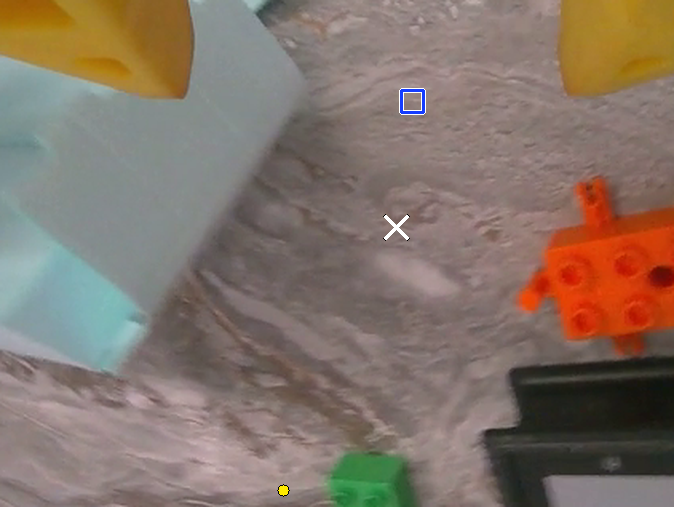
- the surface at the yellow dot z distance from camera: 31.7 cm.
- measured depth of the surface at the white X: 23.1 cm.
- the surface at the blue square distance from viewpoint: 21.2 cm.
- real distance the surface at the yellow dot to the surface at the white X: 16.4 cm.
